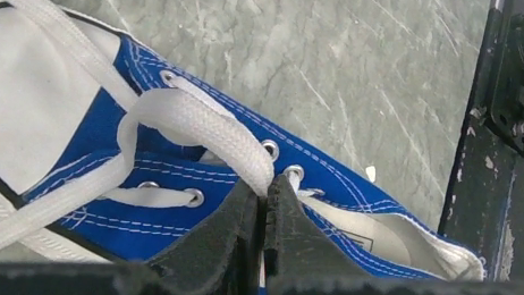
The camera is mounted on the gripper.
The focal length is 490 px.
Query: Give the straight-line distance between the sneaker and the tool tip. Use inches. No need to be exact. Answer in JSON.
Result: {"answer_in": 3}
